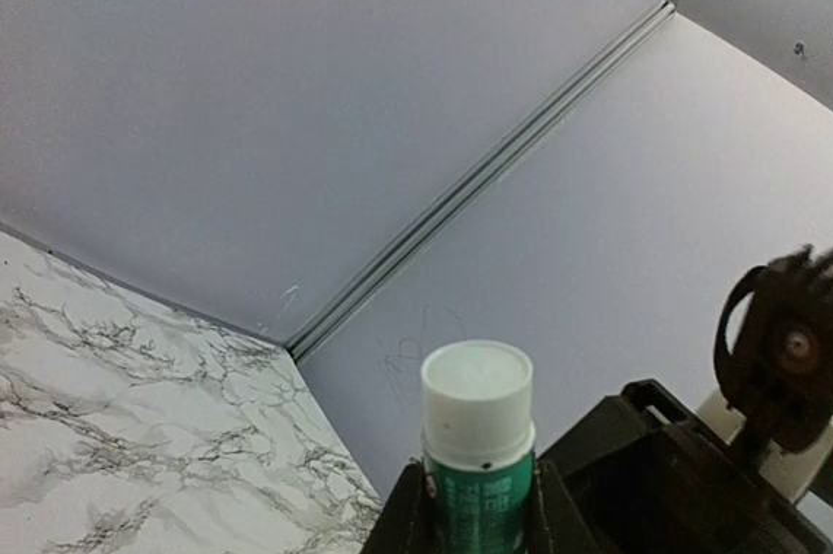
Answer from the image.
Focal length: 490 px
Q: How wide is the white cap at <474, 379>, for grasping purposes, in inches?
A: 0.6 inches
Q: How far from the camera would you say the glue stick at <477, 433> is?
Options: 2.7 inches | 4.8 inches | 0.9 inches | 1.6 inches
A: 2.7 inches
